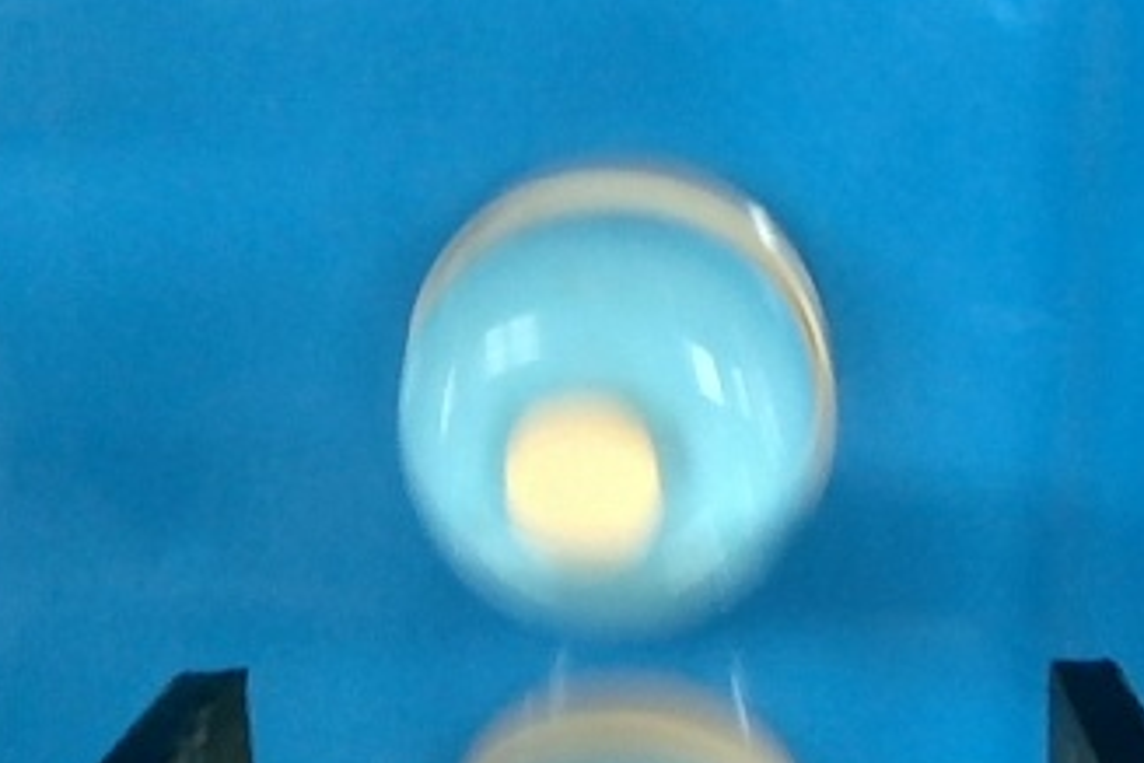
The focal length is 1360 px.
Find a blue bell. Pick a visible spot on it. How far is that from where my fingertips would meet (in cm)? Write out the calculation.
Where the fingertips would meet: pixel (650, 691), depth: about 16.4 cm
Blue bell: pixel (620, 442), depth: about 16.8 cm
Ahead = object depth - fingertip depth = 16.8 - 16.4 = 0.4 cm
Right of the fingertips: about -0.4 cm
Down from the fingertips: about -2.9 cm
Straight-line distance = sqrt(ahead^2 + right^2 + down^2) = sqrt(0.4^2 + (-0.4)^2 + (-2.9)^2) = 3.0 cm
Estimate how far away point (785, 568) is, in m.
0.21
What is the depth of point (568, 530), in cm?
16.9
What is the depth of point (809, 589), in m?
0.22
